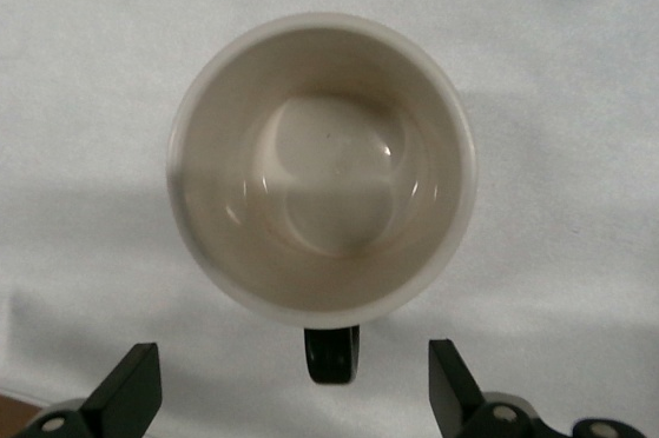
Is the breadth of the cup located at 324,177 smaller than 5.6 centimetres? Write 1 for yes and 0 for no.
0

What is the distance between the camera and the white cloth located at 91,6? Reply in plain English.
Somewhere near 23.4 centimetres.

